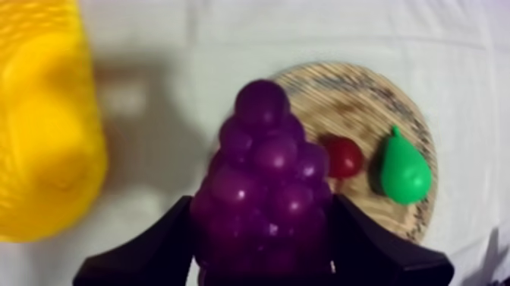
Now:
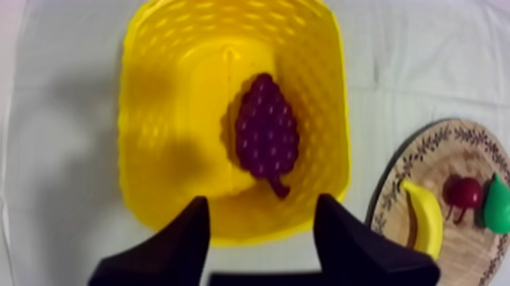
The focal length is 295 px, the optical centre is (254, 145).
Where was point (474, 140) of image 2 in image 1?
[351, 87]
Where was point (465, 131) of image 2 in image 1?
[332, 77]
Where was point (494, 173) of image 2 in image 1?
[392, 126]
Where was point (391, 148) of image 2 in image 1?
[219, 115]
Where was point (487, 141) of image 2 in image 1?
[373, 85]
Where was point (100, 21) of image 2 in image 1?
out of view
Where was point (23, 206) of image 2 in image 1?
out of view
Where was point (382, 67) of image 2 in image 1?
[198, 22]
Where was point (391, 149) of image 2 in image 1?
[218, 116]
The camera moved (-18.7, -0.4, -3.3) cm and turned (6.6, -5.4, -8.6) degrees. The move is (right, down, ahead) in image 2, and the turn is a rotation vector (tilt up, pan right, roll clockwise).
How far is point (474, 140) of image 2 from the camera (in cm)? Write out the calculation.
In image 1: (351, 87)
Lens distortion: too large to triangulate
Depth by eye ≈ 36.2 cm
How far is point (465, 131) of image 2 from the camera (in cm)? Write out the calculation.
In image 1: (332, 77)
Lens distortion: too large to triangulate
Depth by eye ≈ 36.0 cm
